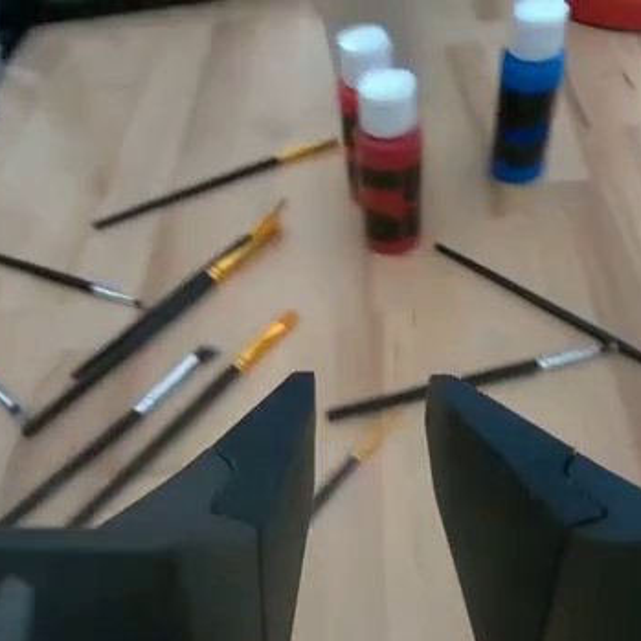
Which word, right or left, makes 'the blue paint bottle at (531, 70) is not to the ___ of the gripper' true from the camera's view? left
If a vertical line is drawn on the image halfway between the blue paint bottle at (531, 70) and the white cap at (362, 39), is the blue paint bottle at (531, 70) to its right or left? right
